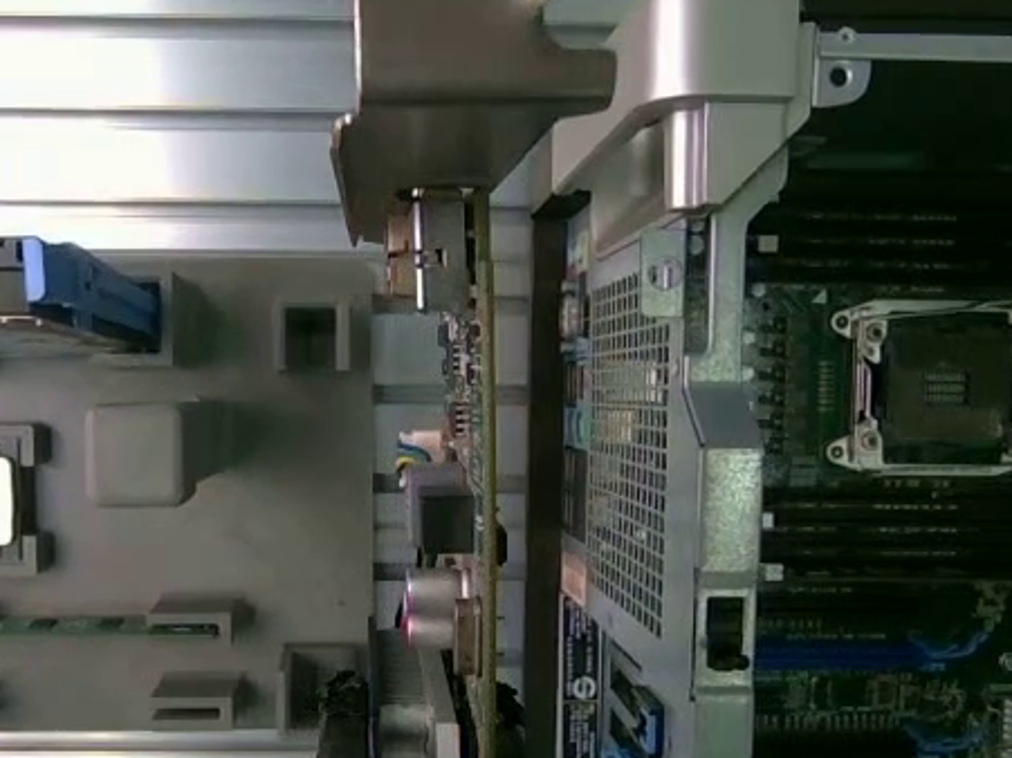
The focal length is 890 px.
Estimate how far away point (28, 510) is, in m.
0.38
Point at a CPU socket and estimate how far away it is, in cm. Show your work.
Location: (948, 380)
Edge pixels: (941, 301), (941, 474)
Size in the image = 474 − 301 = 173 px
Real size ≈ 7.4 cm
Depth = focal length × real size / size in the image = 890 × 7.4 / 173 = 38.1 cm
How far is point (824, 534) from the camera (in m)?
0.38
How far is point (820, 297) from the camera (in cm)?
37.5
